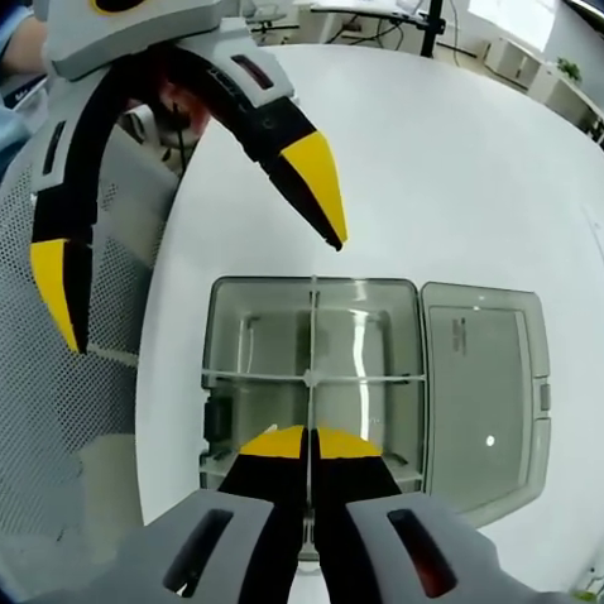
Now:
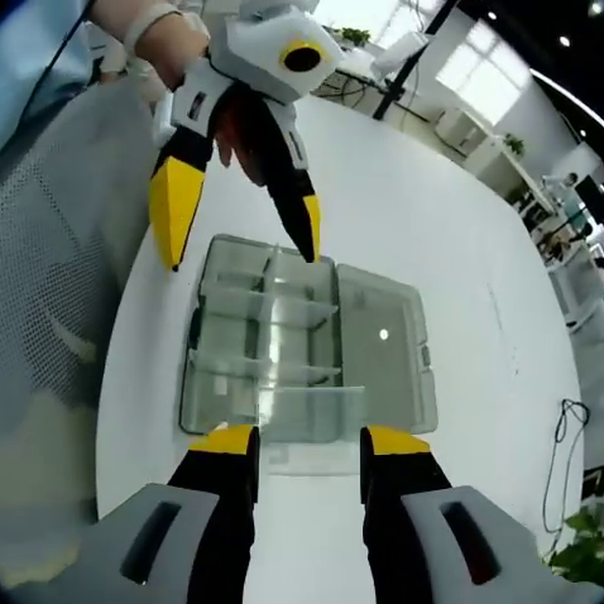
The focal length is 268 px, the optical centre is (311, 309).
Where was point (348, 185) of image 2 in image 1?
[416, 142]
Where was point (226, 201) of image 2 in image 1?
[254, 204]
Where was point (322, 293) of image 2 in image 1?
[404, 336]
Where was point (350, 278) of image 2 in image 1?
[442, 302]
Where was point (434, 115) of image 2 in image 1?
[480, 49]
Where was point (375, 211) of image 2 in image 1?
[461, 173]
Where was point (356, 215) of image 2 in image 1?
[438, 183]
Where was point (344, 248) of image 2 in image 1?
[429, 238]
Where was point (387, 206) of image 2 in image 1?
[473, 163]
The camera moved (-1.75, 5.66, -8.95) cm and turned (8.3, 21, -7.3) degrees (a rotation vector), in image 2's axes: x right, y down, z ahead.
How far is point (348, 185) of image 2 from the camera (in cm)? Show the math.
Match in image 1: (416, 142)
Lens distortion: too large to triangulate
Depth ≈ 39.8 cm
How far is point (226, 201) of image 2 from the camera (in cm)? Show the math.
Match in image 1: (254, 204)
Lens distortion: too large to triangulate
Depth ≈ 29.5 cm
